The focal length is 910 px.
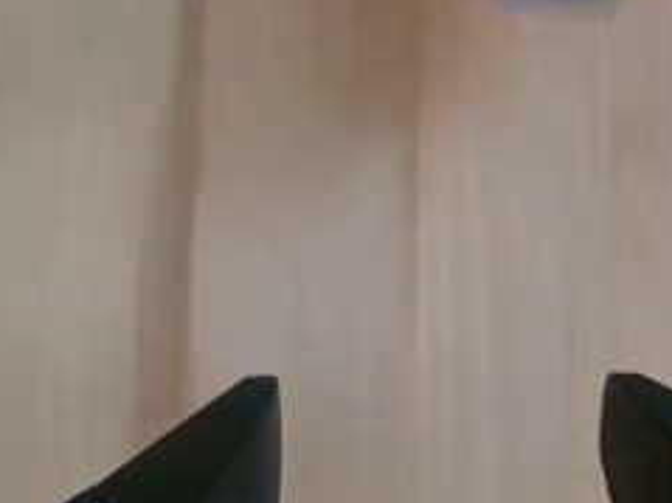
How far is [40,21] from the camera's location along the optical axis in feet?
0.59

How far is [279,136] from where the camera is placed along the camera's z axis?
0.19 meters

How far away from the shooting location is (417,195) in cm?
19.3

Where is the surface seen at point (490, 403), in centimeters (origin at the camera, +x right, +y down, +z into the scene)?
(3.2, 3.2, 19.0)

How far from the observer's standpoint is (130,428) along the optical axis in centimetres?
17.3

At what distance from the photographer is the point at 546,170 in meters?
0.20

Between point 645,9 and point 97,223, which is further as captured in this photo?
point 645,9

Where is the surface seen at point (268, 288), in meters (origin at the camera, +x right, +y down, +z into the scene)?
(-0.013, 0.007, 0.183)

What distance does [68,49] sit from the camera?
180mm

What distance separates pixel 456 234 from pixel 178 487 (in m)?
0.13

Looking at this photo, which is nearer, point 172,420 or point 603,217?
point 172,420

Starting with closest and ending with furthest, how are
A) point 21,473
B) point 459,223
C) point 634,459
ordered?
point 634,459, point 21,473, point 459,223

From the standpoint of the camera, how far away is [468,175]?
196 mm

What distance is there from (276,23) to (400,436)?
8.9 centimetres

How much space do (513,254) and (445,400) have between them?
0.04m

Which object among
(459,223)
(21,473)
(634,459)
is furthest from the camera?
(459,223)

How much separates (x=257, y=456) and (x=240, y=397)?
11mm

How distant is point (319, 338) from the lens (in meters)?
0.18

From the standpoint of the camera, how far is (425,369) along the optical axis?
18.8cm

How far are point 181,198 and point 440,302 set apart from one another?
0.188 ft

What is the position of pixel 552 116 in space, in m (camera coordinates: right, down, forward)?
(0.048, -0.030, 0.202)

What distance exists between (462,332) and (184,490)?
0.403 feet

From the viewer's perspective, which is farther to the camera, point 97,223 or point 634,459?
point 97,223
